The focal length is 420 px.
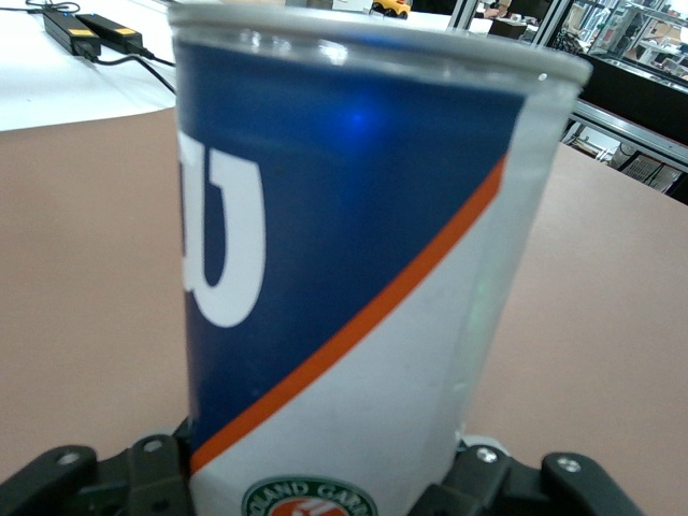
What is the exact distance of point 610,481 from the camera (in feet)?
0.33

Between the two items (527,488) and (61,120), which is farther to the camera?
(61,120)

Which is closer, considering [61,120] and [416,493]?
[416,493]

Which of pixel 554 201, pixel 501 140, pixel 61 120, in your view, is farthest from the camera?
pixel 554 201

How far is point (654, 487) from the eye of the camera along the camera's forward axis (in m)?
0.32

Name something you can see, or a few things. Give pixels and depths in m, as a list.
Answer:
- can (344,270): 0.065 m

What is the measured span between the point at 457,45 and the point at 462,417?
0.07 metres

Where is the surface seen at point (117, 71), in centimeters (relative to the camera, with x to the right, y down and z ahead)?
(-36.2, -30.1, 65.0)

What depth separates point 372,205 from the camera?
6.1 centimetres

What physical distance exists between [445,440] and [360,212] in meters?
0.05

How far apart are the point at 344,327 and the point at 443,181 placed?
0.03 metres

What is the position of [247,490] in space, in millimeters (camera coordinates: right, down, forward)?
(-20, 47, 85)

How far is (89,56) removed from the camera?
653 mm

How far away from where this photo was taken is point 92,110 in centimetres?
54.3

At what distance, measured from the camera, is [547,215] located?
64.2 centimetres

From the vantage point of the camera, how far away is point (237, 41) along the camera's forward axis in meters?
0.06

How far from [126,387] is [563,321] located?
0.42 m

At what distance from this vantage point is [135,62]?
27.22 inches
